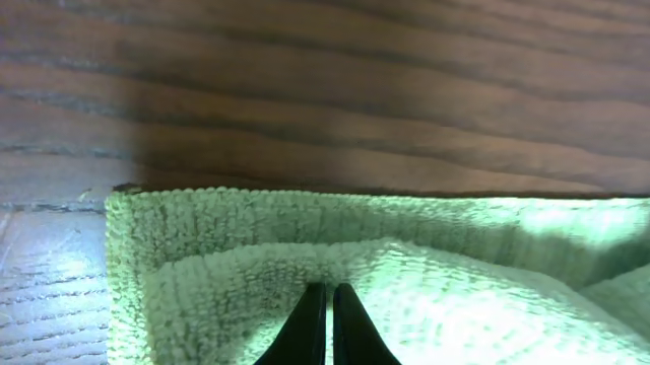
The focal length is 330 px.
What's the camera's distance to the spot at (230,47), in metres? About 0.089 m from the camera.
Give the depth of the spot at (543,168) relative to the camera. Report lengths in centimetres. I'd estimate 14.2 cm.
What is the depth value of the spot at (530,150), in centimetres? Roughly 13.7 cm.
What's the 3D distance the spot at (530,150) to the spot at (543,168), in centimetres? Best guess: 1.3 cm.
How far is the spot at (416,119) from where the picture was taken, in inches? Roughly 4.5 in from the viewpoint.
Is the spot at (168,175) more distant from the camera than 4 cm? yes
